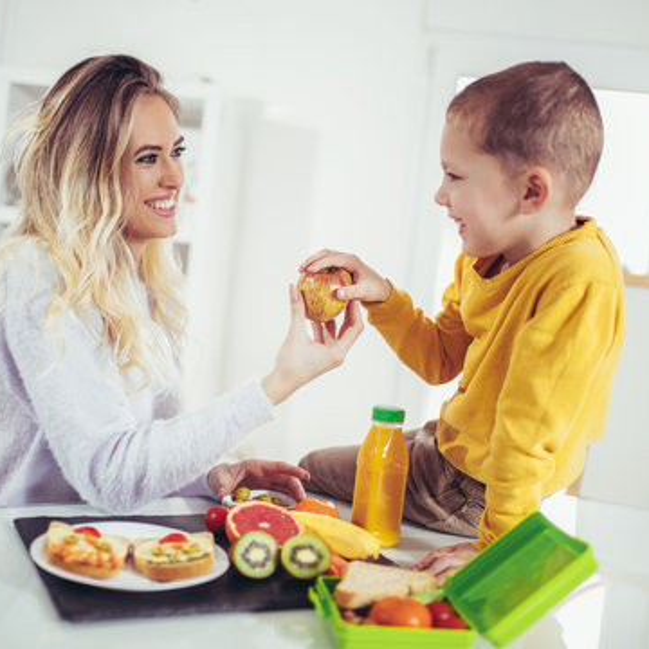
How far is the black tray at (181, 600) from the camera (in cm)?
74.2
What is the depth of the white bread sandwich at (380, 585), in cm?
73.0
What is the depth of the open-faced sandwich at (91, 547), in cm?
76.1
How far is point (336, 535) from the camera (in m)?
0.898
